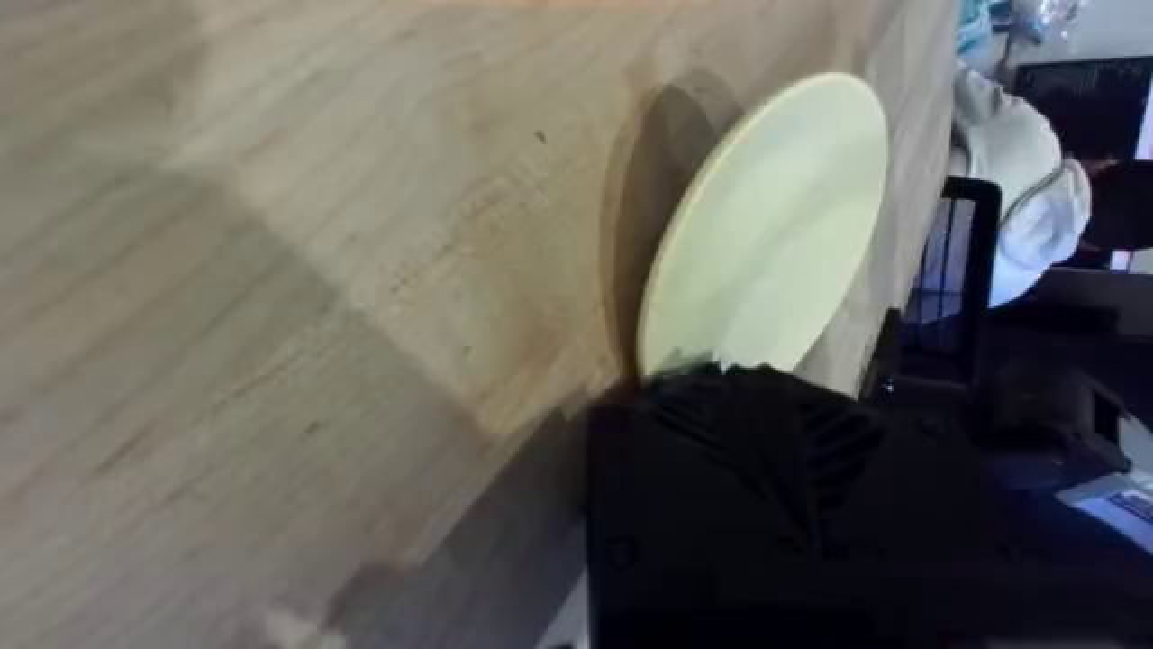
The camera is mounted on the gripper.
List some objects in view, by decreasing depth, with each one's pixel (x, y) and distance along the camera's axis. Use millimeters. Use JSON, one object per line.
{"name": "computer monitor", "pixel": [1099, 109], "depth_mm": 1745}
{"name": "pale yellow plate", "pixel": [766, 244], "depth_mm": 163}

